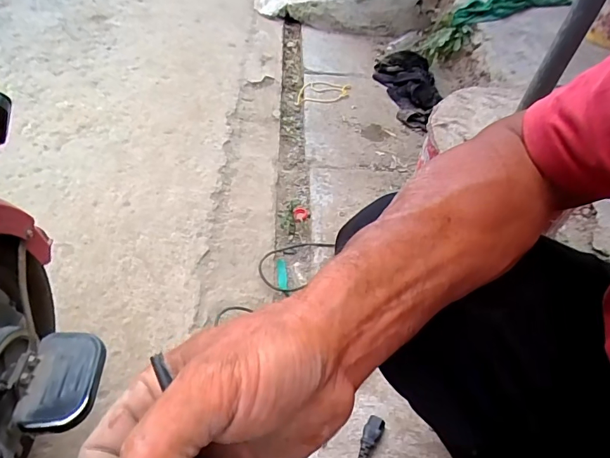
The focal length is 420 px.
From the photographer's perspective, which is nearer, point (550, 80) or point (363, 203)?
point (550, 80)

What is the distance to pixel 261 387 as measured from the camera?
0.16 meters

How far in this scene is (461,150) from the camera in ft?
1.01

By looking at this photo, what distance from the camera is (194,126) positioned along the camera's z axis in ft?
4.06

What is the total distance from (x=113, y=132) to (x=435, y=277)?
1137 mm

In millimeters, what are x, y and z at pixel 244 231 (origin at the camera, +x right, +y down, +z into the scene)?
(-139, 5, 976)

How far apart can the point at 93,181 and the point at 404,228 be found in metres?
0.97

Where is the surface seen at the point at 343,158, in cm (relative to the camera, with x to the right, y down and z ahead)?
(11.0, -20.0, 121.1)

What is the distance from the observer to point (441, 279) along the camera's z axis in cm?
25.0

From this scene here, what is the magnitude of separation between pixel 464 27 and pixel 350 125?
0.68m

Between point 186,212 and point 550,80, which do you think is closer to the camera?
point 550,80

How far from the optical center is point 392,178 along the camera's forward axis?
1167 mm

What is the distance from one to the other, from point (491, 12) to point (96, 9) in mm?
1589

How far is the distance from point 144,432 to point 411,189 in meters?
0.22

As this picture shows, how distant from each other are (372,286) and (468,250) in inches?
3.28

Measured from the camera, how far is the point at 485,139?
312 millimetres

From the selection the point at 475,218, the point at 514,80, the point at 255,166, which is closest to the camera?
the point at 475,218

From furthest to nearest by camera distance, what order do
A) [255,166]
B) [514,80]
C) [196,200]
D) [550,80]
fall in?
[514,80]
[255,166]
[196,200]
[550,80]

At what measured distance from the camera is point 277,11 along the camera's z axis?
1927 mm

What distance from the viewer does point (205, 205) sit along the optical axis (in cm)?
100.5

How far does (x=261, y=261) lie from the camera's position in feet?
2.91

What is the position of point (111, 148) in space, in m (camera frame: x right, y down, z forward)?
(-0.511, -0.214, 1.122)

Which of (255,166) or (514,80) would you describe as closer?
(255,166)
